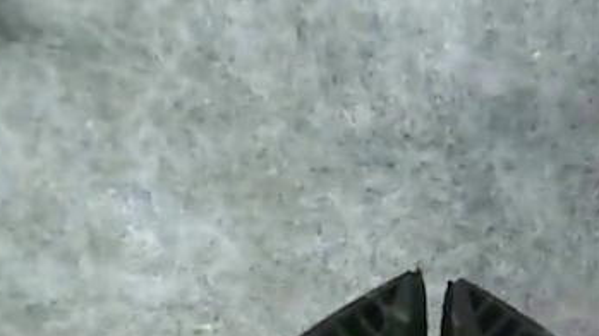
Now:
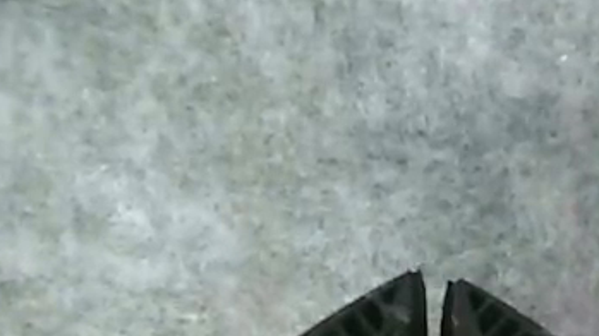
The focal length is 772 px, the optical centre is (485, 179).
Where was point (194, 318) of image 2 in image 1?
[209, 327]
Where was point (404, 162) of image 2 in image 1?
[392, 165]
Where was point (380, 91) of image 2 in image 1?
[365, 100]
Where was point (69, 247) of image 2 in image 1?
[87, 270]
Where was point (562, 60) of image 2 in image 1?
[535, 56]
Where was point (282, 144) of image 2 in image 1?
[276, 158]
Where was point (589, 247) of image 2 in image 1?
[577, 234]
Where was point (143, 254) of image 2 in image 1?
[155, 271]
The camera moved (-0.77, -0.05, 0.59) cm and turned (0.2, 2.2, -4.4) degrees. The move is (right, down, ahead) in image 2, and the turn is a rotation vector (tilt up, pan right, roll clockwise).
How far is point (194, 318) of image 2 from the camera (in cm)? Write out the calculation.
Match in image 1: (209, 327)
Lens distortion: small
Without the rotation = (209, 327) rotated by (-0.2, -2.2, 4.4) degrees = (164, 309)
Disparity in x = 164 − 194 = -30 px
Pixels from centre = 164 − 485 = -321 px
Depth = (focal length × move right − pixels from centre × move ahead) / disparity = (772 × (-0.77) − (-321) × 0.59) / (-30) = (-594.44 − (-189.39)) / (-30) = -405.05 / (-30) = 13.5 cm
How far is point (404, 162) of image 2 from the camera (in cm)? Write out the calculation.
Match in image 1: (392, 165)
Lens distortion: small
Without the rotation = (392, 165) rotated by (-0.2, -2.2, 4.4) degrees = (363, 159)
Disparity in x = 363 − 404 = -41 px
Pixels from centre = 363 − 485 = -122 px
Depth = (focal length × move right − pixels from centre × move ahead) / disparity = (772 × (-0.77) − (-122) × 0.59) / (-41) = (-594.44 − (-71.98)) / (-41) = -522.46 / (-41) = 12.7 cm
